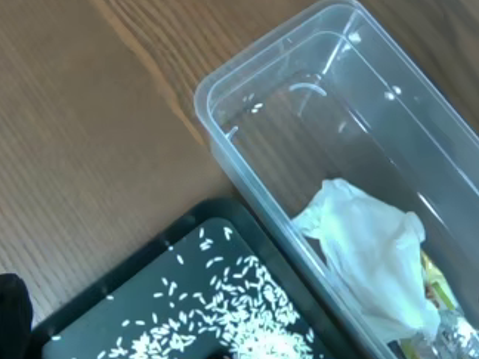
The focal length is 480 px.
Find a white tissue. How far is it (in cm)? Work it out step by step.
Location: (370, 235)
Endpoints: (319, 191), (438, 322)
Apparent size = sqrt((438 - 319)**2 + (322 - 191)**2) = 177 px
Real size ~ 12.4 cm
Depth = focal length * real size / apparent size = 480 * 12.4 / 177 = 33.6 cm
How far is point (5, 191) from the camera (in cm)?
35.0
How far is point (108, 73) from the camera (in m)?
0.388
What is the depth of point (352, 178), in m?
0.390
